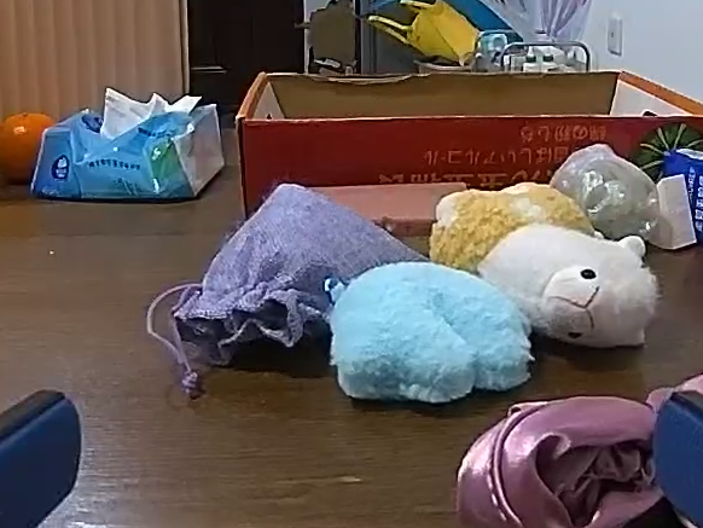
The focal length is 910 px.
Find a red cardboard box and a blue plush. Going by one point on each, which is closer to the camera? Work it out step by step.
Red cardboard box: pixel (484, 131), depth ≈ 57.8 cm
Blue plush: pixel (418, 332), depth ≈ 35.5 cm
Depths: 35.5 < 57.8
Closer to the camera: blue plush
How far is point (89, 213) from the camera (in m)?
0.62
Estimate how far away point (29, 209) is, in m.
0.63
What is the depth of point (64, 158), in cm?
64.6
